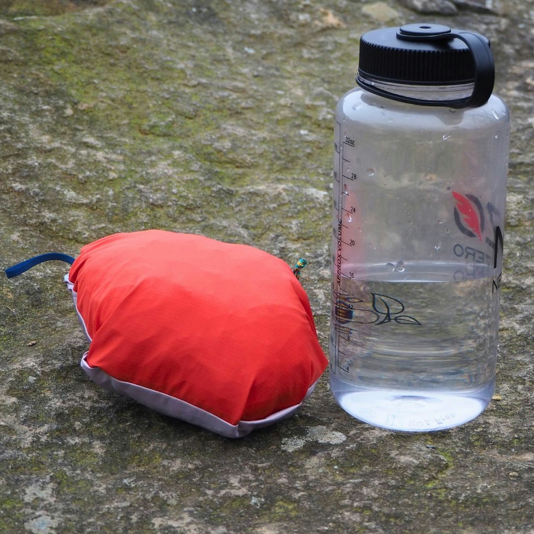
1. ok so the red stuff sack located at (196, 329) or the clear plastic bottle located at (416, 233), which is the big one
the clear plastic bottle
2. How wide is the clear plastic bottle located at (416, 233), for grasping purposes? Roughly is fine.
9 cm
3. Which is at a greater distance from the camera, the ridged cap lid located at (416, 56) or the blue webbing loop located at (36, 262)?
the blue webbing loop
